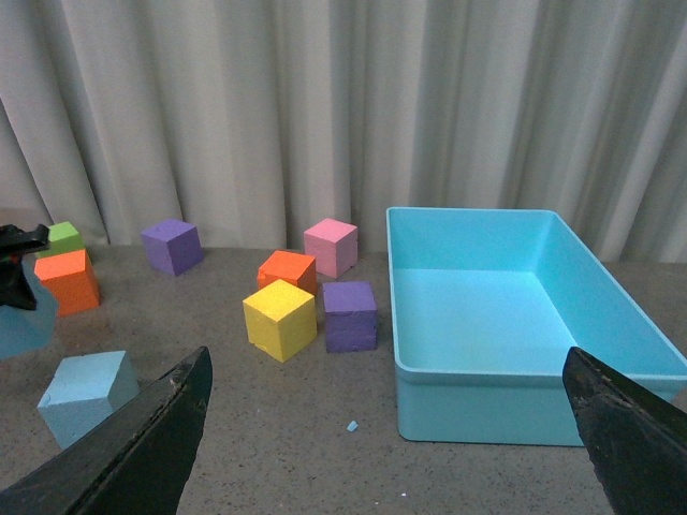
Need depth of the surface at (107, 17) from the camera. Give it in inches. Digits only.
21.3
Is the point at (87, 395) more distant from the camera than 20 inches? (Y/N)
N
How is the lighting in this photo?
The scene is evenly lit with soft light and no harsh shadows.
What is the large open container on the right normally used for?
Storing or holding things
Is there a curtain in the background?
Yes, a grey one
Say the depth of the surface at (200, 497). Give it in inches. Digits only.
13.8
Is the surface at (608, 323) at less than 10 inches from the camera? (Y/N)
N
